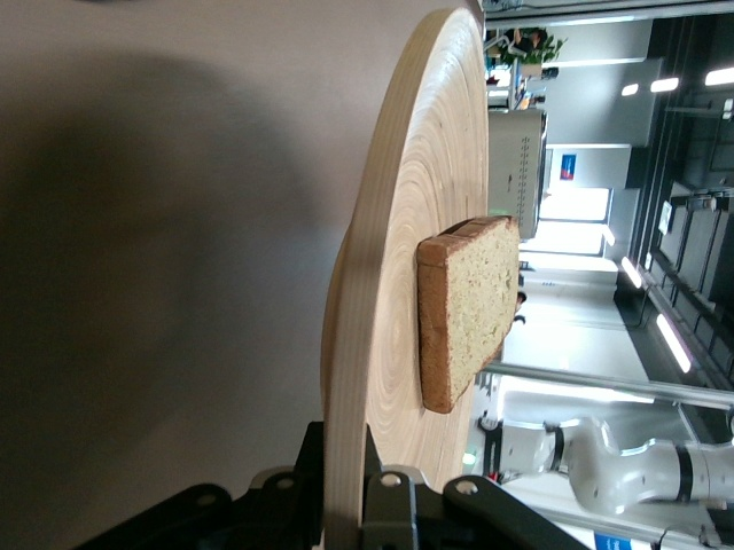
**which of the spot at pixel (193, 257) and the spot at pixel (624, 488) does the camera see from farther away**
The spot at pixel (624, 488)

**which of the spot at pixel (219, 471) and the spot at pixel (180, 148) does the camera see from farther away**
The spot at pixel (219, 471)

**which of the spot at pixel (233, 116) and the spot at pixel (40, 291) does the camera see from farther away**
The spot at pixel (233, 116)

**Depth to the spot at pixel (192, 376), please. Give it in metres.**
0.210 meters

